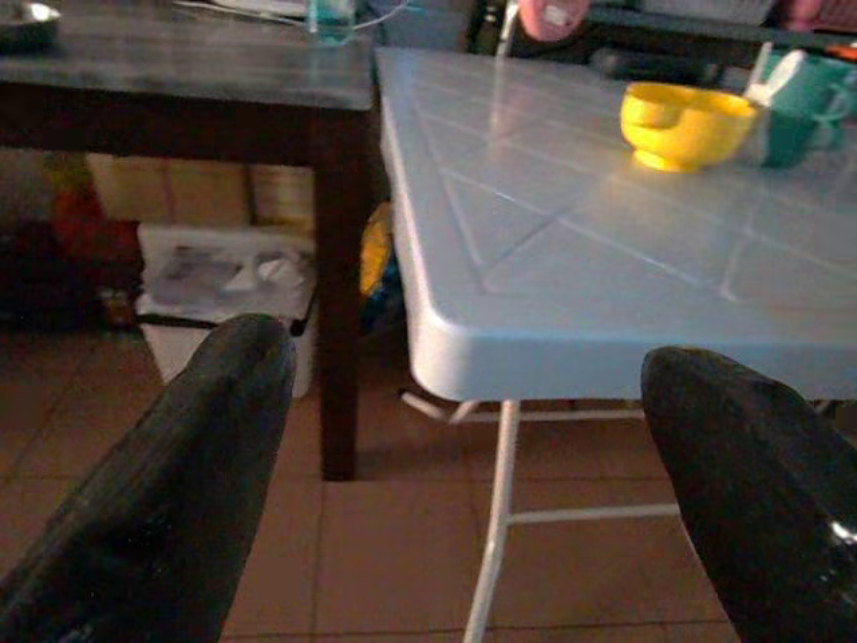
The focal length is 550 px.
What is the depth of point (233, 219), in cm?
109.9
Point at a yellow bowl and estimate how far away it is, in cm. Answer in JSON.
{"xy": [679, 127], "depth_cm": 42.2}
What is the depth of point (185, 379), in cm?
7.5
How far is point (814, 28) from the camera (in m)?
0.88
